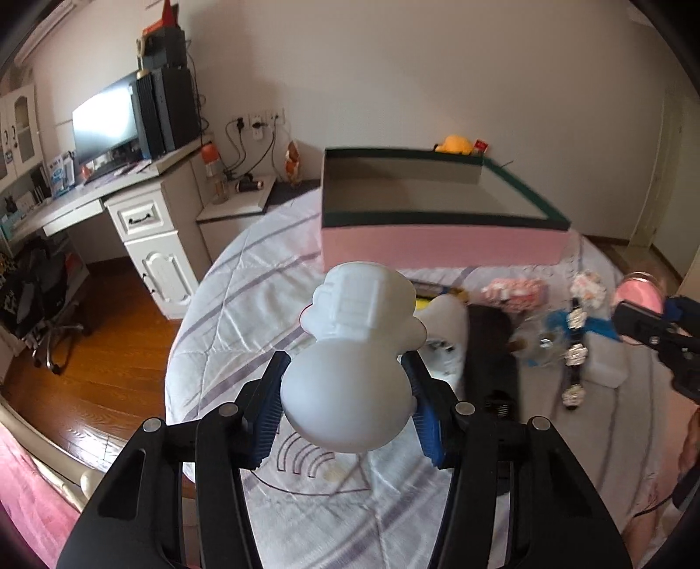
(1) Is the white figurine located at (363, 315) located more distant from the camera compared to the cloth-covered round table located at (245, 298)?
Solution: no
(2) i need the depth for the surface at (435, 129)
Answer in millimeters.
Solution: That's 1124 mm.
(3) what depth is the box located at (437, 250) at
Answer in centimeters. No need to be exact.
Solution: Approximately 23 cm.
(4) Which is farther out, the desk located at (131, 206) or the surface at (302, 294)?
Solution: The desk located at (131, 206) sits farther back.
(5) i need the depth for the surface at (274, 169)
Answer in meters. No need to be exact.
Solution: Estimated at 1.21 m.
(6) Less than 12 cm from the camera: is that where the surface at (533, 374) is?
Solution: no
